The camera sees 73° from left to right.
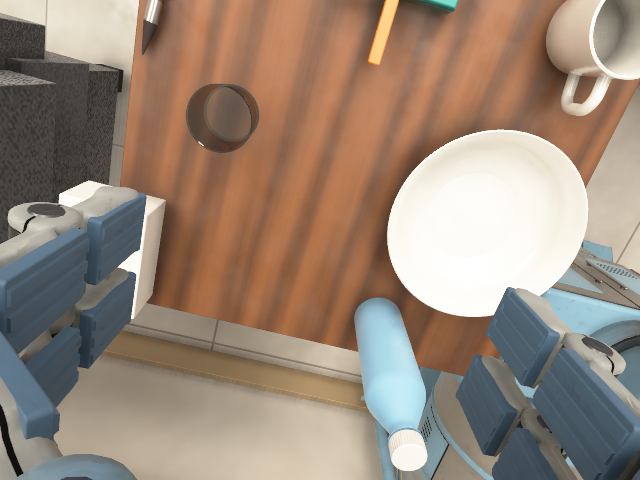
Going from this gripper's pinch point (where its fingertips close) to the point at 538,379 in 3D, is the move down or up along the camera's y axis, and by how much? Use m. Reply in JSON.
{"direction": "down", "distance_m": 0.019}

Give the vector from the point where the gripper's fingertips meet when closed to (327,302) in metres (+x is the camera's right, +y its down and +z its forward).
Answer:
(0.011, 0.058, 0.403)

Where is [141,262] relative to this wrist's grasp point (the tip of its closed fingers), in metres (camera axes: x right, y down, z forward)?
(-0.192, 0.003, 0.319)

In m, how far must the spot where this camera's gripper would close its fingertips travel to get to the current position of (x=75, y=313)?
0.072

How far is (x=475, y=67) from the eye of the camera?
17.64 inches

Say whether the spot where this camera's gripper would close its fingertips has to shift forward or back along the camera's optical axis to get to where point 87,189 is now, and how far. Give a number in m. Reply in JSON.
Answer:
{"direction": "forward", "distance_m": 0.319}

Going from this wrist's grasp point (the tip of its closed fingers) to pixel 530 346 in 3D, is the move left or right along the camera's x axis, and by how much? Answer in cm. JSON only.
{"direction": "right", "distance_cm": 6.3}

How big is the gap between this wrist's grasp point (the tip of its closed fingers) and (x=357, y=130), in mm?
357

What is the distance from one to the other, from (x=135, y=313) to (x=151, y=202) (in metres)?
0.129

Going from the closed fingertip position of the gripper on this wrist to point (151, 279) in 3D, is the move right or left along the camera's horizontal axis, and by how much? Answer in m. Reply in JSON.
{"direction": "left", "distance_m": 0.203}

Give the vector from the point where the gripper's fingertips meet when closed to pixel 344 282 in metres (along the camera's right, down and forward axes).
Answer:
(0.032, 0.032, 0.392)

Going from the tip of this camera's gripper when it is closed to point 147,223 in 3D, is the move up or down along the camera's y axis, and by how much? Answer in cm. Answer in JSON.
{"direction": "up", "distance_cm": 3.9}

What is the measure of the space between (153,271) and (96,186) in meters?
0.117

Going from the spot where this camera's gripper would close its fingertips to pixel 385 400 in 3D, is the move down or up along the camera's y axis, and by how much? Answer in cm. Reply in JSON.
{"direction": "down", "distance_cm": 12.5}

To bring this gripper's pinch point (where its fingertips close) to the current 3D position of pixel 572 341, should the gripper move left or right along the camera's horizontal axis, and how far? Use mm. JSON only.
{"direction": "right", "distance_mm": 70}

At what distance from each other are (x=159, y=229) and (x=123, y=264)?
0.059 meters

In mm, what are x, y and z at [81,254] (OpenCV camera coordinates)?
(-56, 3, 100)

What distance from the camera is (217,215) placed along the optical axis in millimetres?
508

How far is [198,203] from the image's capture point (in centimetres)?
50.3

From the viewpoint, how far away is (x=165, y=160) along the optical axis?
19.07 inches
